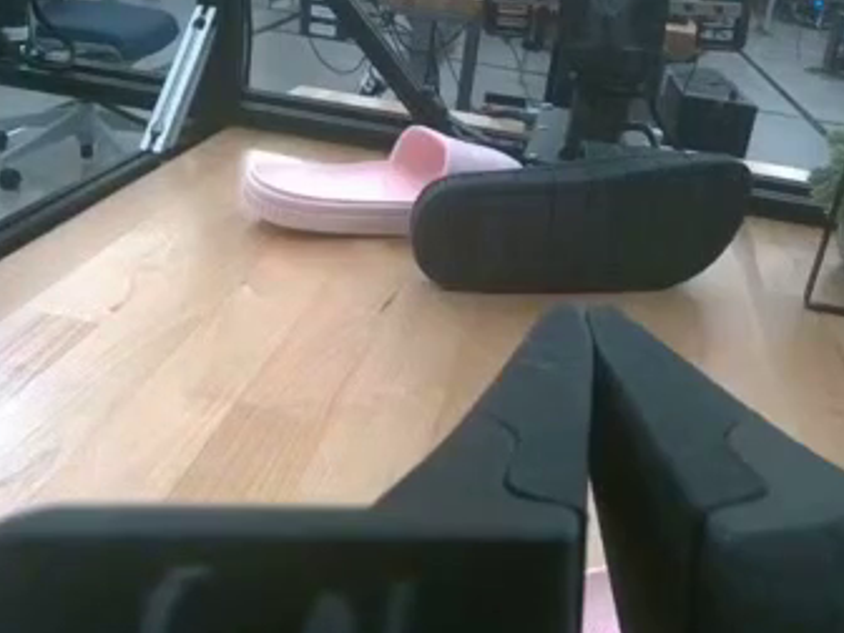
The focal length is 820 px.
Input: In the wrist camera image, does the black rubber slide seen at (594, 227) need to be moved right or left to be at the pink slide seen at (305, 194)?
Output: left
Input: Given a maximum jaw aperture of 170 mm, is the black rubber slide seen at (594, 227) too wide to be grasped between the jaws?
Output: no
